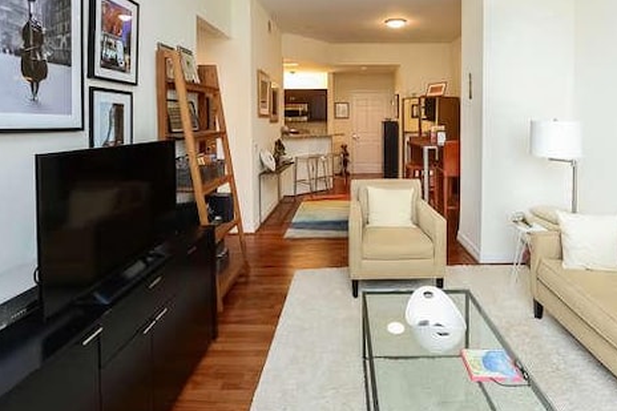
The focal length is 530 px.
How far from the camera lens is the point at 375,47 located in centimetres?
1013

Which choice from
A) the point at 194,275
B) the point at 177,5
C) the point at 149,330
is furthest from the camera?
the point at 177,5

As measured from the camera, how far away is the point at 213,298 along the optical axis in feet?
10.6

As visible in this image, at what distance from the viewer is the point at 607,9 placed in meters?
4.04

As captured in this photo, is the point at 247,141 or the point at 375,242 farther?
the point at 247,141

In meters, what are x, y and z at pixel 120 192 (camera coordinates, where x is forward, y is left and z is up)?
(2.31, 0.80, 0.06)

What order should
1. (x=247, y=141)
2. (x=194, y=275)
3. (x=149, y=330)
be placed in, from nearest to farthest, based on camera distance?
1. (x=149, y=330)
2. (x=194, y=275)
3. (x=247, y=141)

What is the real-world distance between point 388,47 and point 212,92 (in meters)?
6.52

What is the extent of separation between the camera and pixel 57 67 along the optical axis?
2415mm

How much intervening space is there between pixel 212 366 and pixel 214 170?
1.72 metres

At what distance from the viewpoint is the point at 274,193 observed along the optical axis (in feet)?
26.6

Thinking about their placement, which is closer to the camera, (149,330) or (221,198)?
(149,330)

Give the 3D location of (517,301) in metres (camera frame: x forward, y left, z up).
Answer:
(3.78, -1.52, -0.69)

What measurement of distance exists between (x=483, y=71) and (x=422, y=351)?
10.7ft

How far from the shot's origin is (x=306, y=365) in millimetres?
2851

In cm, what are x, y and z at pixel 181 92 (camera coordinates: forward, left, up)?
(355, 84, 75)

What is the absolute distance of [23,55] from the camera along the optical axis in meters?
2.15

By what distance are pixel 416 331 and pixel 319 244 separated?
337cm

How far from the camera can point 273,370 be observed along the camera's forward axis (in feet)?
9.22

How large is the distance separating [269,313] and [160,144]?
4.74 feet

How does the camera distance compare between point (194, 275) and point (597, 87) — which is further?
point (597, 87)

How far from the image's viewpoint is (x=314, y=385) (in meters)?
2.63

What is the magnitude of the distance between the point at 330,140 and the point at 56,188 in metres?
9.02
